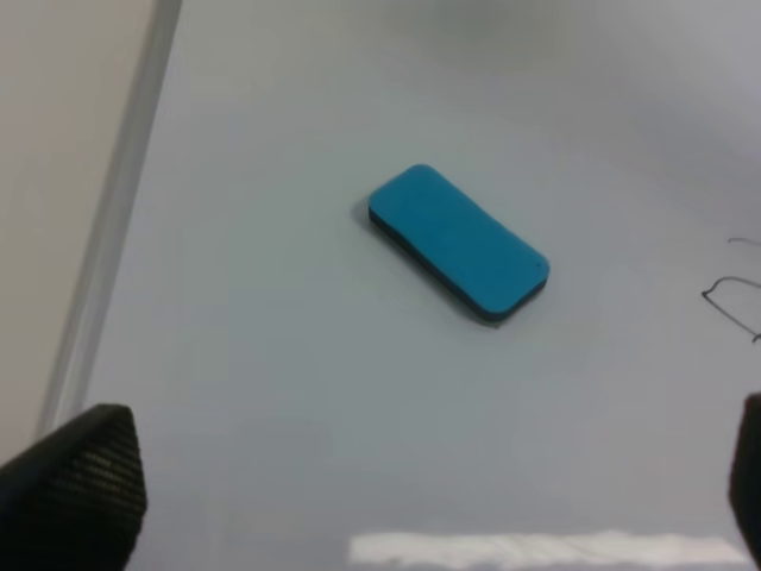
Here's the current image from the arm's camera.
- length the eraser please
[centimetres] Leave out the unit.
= 10.5
